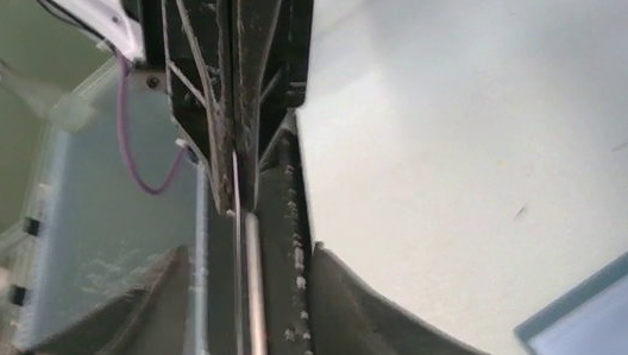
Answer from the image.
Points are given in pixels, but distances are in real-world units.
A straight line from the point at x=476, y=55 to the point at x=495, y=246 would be 17.0 centimetres long.
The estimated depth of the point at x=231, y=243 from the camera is 51.4 centimetres.
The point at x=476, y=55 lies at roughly 44.8 centimetres from the camera.
